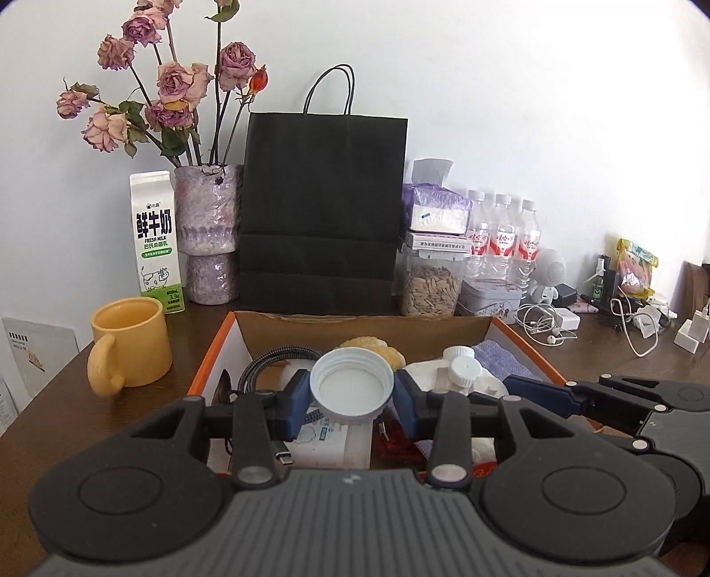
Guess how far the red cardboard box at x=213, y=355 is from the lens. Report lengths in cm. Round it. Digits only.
28
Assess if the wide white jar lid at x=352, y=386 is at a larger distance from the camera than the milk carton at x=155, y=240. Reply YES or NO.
NO
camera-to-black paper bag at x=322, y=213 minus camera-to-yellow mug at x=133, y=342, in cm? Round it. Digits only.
21
